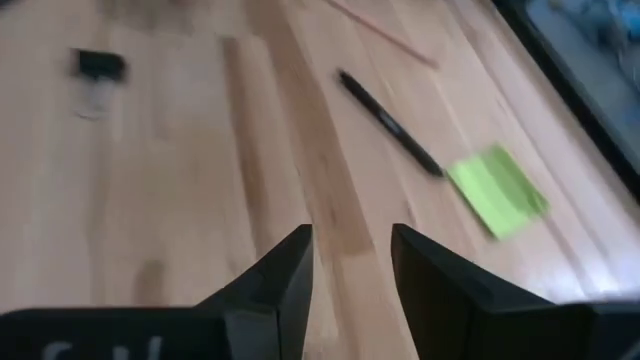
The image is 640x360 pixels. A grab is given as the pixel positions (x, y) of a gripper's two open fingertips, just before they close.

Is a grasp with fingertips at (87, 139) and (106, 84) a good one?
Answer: No

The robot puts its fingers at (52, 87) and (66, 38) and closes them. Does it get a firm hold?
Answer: No

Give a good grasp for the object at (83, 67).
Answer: [[91, 92], [108, 44]]

